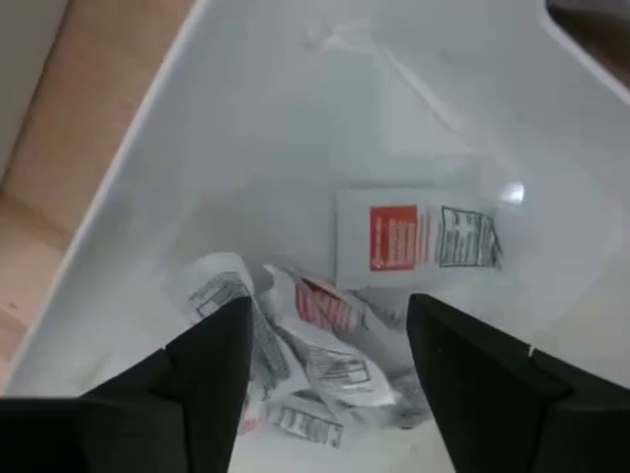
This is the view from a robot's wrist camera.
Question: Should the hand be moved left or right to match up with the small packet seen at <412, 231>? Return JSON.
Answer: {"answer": "right"}

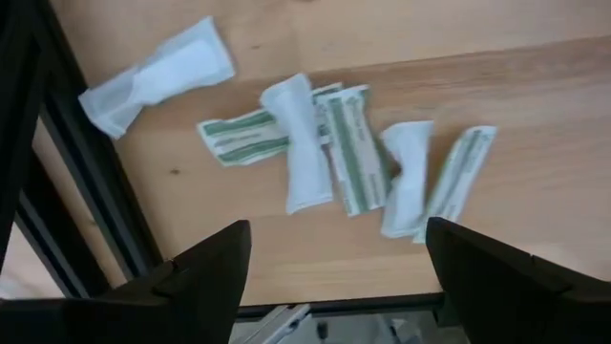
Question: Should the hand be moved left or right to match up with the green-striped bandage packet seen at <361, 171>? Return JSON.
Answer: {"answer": "right"}

